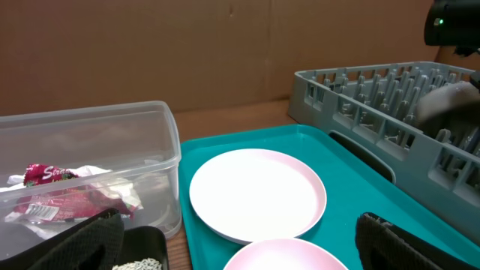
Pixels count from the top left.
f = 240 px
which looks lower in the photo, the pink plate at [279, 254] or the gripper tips The pink plate at [279, 254] is lower in the photo.
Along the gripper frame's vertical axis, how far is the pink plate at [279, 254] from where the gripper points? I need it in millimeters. The gripper should go 134 mm down.
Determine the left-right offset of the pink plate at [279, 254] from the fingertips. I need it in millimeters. Just about 38 mm right.
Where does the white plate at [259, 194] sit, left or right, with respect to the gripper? Right for the white plate at [259, 194].
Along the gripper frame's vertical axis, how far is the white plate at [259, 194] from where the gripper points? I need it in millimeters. Go 159 mm down.
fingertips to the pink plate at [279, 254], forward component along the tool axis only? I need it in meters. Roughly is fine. 0.09 m in the pointing direction.
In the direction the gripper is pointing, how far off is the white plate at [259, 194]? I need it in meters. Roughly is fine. 0.21 m ahead.
